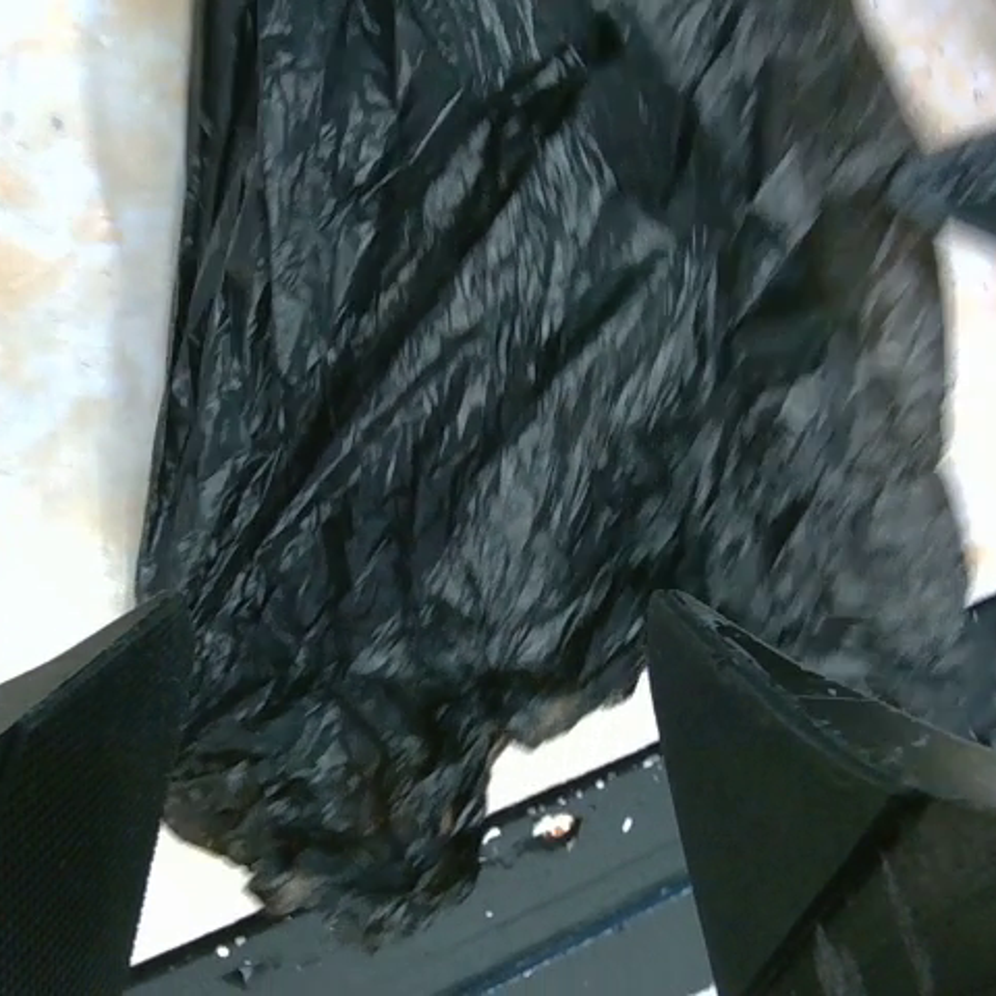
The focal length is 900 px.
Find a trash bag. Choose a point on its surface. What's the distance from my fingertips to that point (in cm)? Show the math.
Where the fingertips would meet: at (419, 614), depth ≈ 14.9 cm
Trash bag: at (561, 384), depth ≈ 28.1 cm
Forward = object depth - fingertip depth = 28.1 - 14.9 = 13.2 cm
Right of the fingertips ≈ 4.4 cm
Down from the fingertips ≈ -5.5 cm
Total distance = sqrt(forward^2 + right^2 + down^2) = sqrt(13.2^2 + 4.4^2 + (-5.5)^2) = 15.0 cm
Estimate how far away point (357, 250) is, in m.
0.253
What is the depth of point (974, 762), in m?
0.080
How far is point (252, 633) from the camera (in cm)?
26.2
